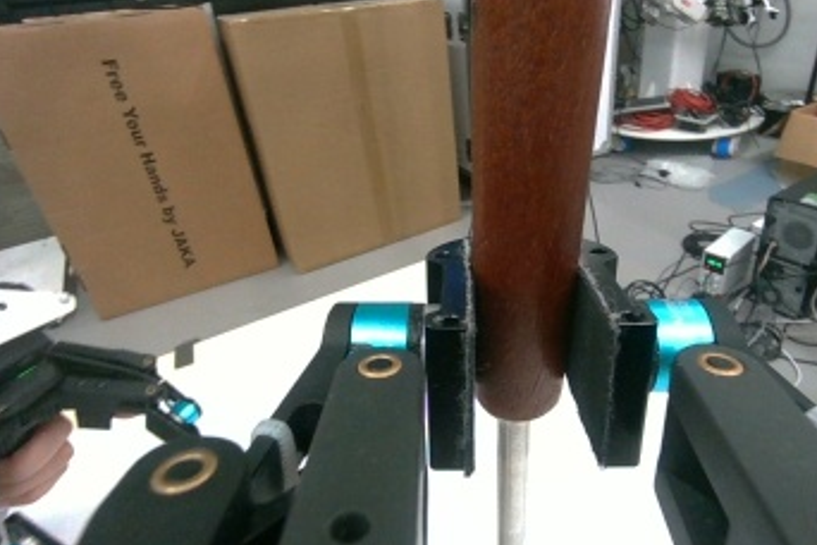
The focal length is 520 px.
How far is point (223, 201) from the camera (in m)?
1.821
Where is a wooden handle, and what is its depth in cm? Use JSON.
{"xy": [538, 37], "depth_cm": 7.1}
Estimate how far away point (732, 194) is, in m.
2.310
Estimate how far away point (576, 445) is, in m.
0.445
